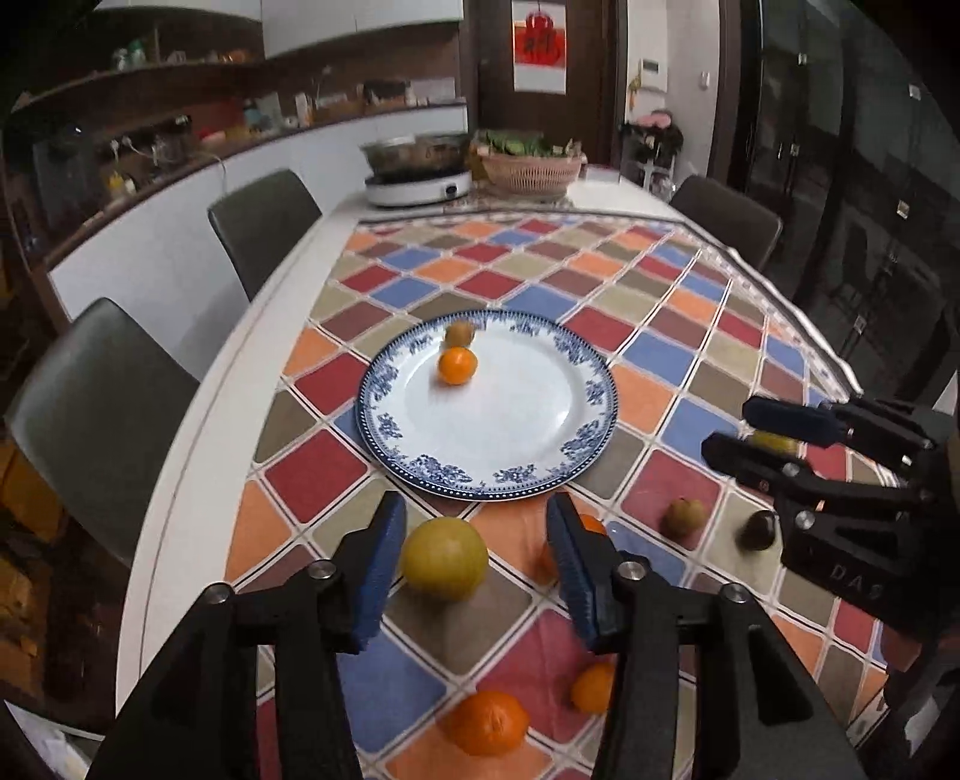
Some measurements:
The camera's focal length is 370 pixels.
Compared with 400mm, is the blue-rimmed white plate located at (534, 415) narrower? (Y/N) Answer: Y.
does moving the green fruit located at (444, 556) to the basket located at (515, 174) mean bringing it closer to the camera or farther from the camera? Answer: farther
Which way, closer to the camera or farther from it, must the green fruit located at (444, 556) be carried to arrive at the blue-rimmed white plate located at (534, 415)? Answer: farther
To get the green fruit located at (444, 556) onto the basket located at (515, 174), is the required image direction down or up? Answer: up
Compared with the basket located at (515, 174), is the blue-rimmed white plate located at (534, 415) down or up in the picture? Answer: down
